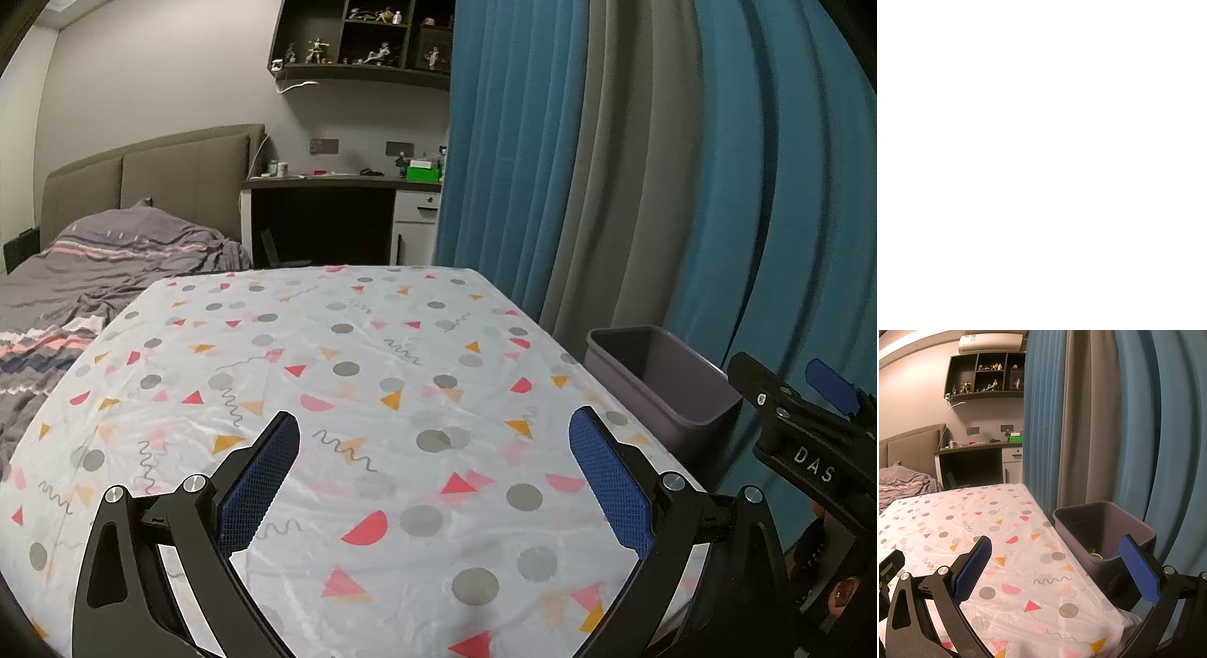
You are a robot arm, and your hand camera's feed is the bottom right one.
What's the camera's distance to the purple trash bin at pixel [1136, 529] (m)? Format: JSON
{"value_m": 0.407}
What's the camera's distance to the patterned tablecloth at pixel [995, 536] (m)? Format: JSON
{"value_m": 0.403}
What's the camera's distance to the point at [1155, 516] (m)? Format: JSON
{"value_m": 0.345}
